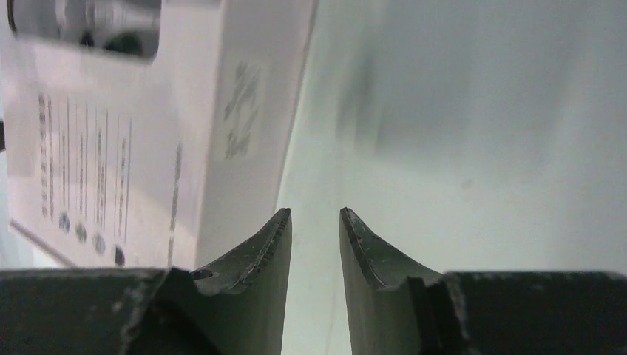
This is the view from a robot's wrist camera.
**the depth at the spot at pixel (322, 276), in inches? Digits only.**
7.8

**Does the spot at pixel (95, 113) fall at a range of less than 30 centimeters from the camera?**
Yes.

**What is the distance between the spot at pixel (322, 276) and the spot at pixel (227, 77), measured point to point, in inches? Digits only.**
5.0

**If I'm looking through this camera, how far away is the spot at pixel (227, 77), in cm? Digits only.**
13.8

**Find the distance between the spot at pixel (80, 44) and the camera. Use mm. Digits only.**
177

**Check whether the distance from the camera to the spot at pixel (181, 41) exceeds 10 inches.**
No.

